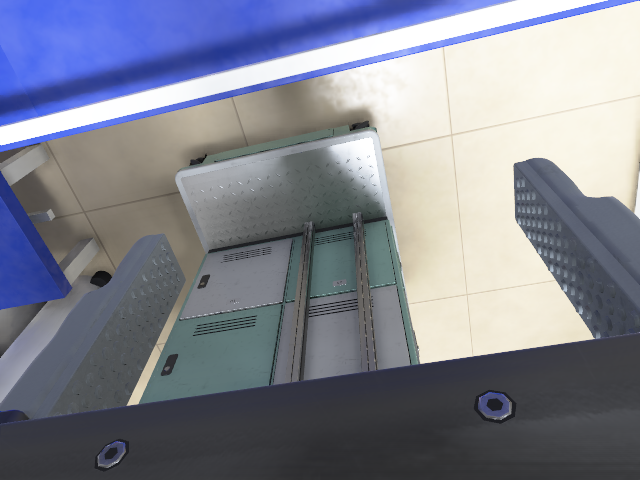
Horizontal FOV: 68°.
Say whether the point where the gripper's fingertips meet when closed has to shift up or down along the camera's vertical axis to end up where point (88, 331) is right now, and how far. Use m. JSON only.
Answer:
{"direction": "down", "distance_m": 0.027}

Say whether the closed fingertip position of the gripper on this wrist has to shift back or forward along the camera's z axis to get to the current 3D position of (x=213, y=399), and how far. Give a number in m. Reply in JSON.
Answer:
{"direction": "back", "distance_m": 0.084}

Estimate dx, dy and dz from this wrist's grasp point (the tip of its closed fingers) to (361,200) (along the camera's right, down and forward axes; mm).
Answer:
(112, -107, 1177)

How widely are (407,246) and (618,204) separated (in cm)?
150.0

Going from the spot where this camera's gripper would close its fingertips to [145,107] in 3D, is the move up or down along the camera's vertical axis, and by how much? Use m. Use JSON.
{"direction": "up", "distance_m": 0.142}

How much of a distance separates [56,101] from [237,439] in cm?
64.6

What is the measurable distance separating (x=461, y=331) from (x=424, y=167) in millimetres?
688

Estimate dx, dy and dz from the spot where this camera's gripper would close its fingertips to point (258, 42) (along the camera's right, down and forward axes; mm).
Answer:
(-76, -224, 393)

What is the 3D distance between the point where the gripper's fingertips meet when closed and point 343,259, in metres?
1.044

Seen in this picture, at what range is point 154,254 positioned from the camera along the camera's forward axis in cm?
14.7

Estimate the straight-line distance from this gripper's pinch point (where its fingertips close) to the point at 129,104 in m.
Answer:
0.450

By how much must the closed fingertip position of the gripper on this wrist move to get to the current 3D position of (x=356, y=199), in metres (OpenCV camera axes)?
(0.098, -0.110, 1.176)

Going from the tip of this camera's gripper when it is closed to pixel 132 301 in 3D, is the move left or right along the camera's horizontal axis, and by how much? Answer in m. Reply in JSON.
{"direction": "left", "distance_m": 0.057}

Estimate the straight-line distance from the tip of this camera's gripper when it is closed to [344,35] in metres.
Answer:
0.449

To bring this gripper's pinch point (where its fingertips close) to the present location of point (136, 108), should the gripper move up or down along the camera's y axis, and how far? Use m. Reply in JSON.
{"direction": "up", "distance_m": 0.141}

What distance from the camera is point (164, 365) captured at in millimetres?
1001

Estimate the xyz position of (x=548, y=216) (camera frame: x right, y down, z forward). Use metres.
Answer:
(0.057, -0.006, 0.117)

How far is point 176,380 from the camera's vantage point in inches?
37.61

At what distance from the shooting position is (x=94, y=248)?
160.4 centimetres

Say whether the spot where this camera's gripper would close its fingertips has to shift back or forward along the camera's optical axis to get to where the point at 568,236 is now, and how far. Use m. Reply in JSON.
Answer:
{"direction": "back", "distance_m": 0.046}
